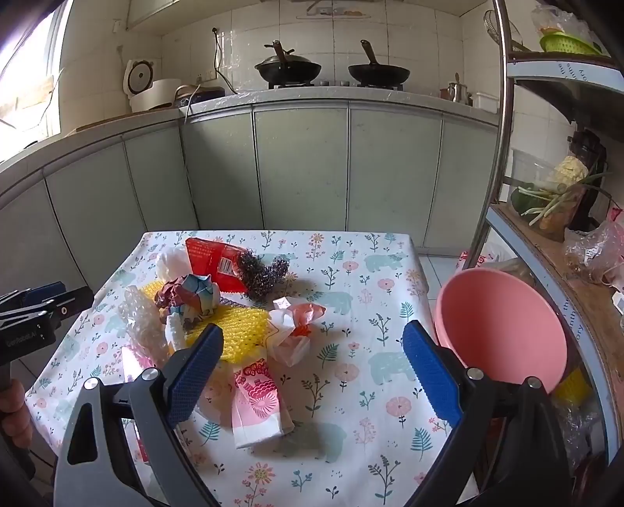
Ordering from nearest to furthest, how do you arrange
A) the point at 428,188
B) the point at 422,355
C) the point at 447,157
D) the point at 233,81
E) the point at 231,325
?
1. the point at 422,355
2. the point at 231,325
3. the point at 447,157
4. the point at 428,188
5. the point at 233,81

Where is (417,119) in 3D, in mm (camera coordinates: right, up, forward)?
(416, 549, 780)

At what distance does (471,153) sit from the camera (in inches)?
31.71

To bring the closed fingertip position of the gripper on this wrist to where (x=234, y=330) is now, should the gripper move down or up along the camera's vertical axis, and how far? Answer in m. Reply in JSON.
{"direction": "down", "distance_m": 0.024}

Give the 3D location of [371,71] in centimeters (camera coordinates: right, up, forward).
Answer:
(26.3, 84.5, 82.7)

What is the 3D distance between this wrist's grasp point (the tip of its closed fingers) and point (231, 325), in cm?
9.7

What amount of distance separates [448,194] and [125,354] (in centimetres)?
117.2

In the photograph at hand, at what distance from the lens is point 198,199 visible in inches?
43.24

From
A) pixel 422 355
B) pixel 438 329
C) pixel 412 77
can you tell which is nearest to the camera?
pixel 422 355

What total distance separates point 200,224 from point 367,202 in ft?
2.83

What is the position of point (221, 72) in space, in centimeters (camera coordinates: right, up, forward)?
(-60.3, 121.4, 114.4)

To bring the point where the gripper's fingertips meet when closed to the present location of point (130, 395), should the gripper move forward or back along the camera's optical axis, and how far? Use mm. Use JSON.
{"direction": "back", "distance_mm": 79}

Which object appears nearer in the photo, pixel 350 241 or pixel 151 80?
pixel 350 241

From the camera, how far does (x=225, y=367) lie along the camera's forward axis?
0.21m

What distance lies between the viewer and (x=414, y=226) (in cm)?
105.6

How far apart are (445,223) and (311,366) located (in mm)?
1061

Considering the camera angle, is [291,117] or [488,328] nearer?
[488,328]

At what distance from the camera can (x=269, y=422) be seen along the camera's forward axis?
14.5 cm

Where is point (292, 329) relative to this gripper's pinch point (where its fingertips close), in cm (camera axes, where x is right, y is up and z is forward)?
(-1.9, -2.7, 7.6)

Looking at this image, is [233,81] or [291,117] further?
[233,81]

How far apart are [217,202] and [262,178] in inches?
10.69

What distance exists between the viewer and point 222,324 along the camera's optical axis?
0.645 feet

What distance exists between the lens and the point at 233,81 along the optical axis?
119.1cm

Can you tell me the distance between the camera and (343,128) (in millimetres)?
850

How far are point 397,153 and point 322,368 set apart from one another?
914 millimetres

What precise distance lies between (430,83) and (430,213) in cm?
88.7

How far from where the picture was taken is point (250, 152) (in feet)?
3.09
